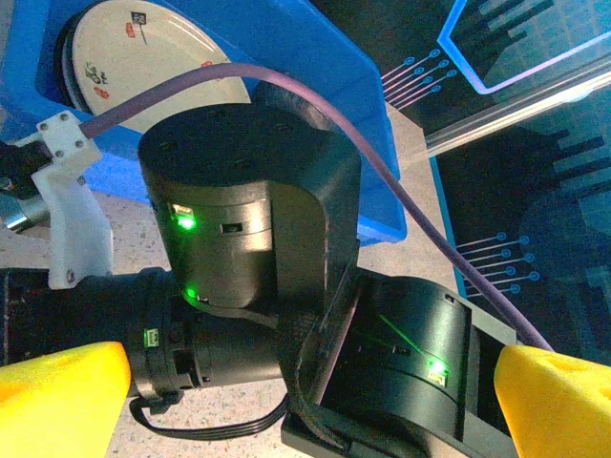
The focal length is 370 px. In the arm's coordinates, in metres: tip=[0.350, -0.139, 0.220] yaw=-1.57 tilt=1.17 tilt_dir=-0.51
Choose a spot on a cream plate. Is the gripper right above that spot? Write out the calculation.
Cream plate: at (132, 45)
Spot straight below the gripper: (139, 381)
Error right in the picture ≈ -0.023 m
Error up in the picture ≈ 0.248 m
Picture right, in the arm's axes = (cos(yaw), sin(yaw)) = (cos(-1.57), sin(-1.57)) = (0.001, -1.000)
Picture up, in the arm's axes = (-sin(yaw), cos(yaw)) = (1.000, 0.001)
Move = error right * picture right + error up * picture up = -0.023 * (0.001, -1.000) + 0.248 * (1.000, 0.001) = (0.248, 0.023) m
New position = tip + move = (0.350, -0.139) + (0.248, 0.023) = (0.598, -0.116) m
Distance to move = sqrt(0.248^2 + 0.023^2) = 0.249 m
Lined up (within 0.02 m)? 0.249 >= 0.02, so no
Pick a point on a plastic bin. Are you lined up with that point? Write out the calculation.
Plastic bin: at (283, 35)
Spot straight below the gripper: (139, 381)
Error right in the picture ≈ 0.108 m
Error up in the picture ≈ 0.366 m
Picture right, in the arm's axes = (cos(yaw), sin(yaw)) = (cos(-1.57), sin(-1.57)) = (0.001, -1.000)
Picture up, in the arm's axes = (-sin(yaw), cos(yaw)) = (1.000, 0.001)
Move = error right * picture right + error up * picture up = 0.108 * (0.001, -1.000) + 0.366 * (1.000, 0.001) = (0.366, -0.108) m
New position = tip + move = (0.350, -0.139) + (0.366, -0.108) = (0.716, -0.247) m
Distance to move = sqrt(0.366^2 + (-0.108)^2) = 0.382 m
Lined up (within 0.02 m)? 0.382 >= 0.02, so no
